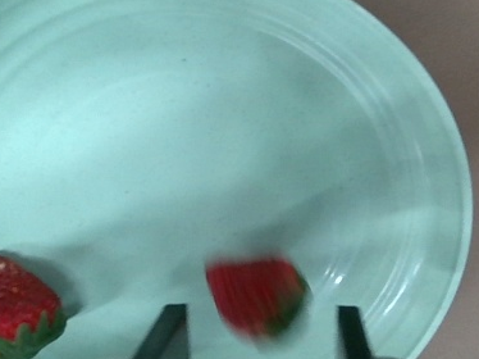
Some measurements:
Compute the distance along the gripper's forward axis from the finger tips to the plate seen at (392, 126). Measure in cm.
1.2 cm.

The plate seen at (392, 126), left of the hand or right of it?
Right.

Is it an upward or downward move in the gripper's image to point at the plate seen at (392, 126)?
Up.

